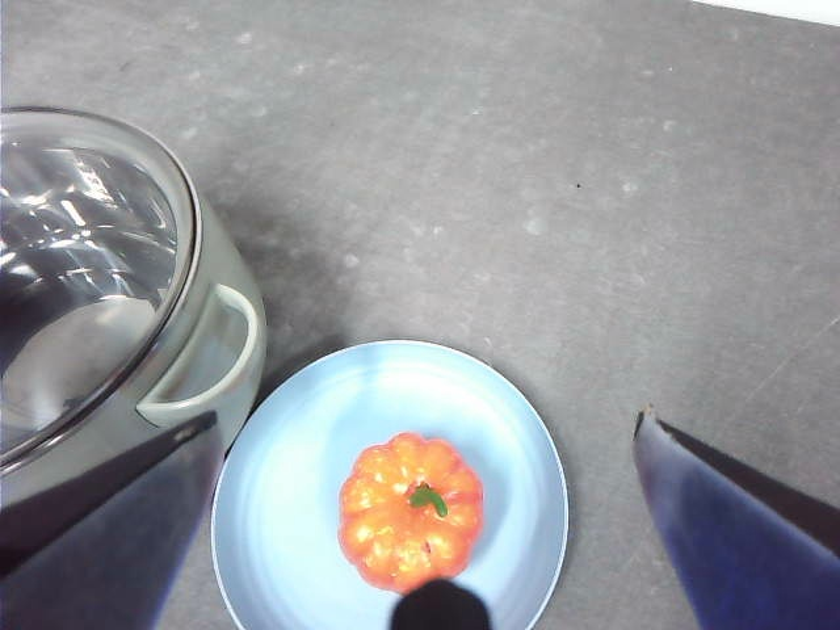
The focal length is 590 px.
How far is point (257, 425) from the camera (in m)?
0.364
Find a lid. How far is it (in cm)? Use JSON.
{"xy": [97, 222], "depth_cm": 39.4}
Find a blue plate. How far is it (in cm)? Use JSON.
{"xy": [284, 571], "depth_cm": 33.6}
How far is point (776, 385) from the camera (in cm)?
38.6
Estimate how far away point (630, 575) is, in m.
0.333
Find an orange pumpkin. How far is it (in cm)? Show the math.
Pixel: (412, 498)
Edge pixels: (408, 590), (413, 434)
Apparent span = sqrt((413 - 408)**2 + (590 - 434)**2) = 156 px
Real span ~ 7.7 cm
Distance = focal length * real span / apparent span = 590 * 7.7 / 156 = 29.1 cm
